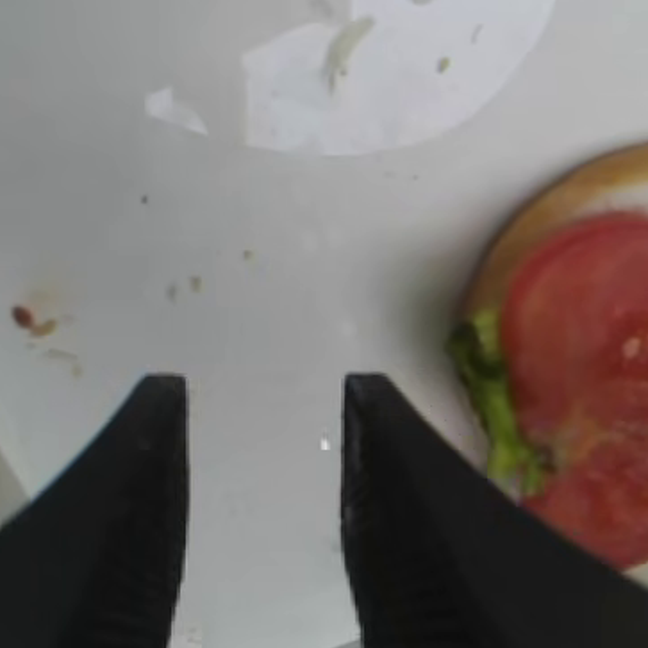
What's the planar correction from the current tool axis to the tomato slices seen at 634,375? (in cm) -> 7.7 cm to the right, 2.3 cm down
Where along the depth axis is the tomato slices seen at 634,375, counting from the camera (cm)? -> Approx. 18.3 cm
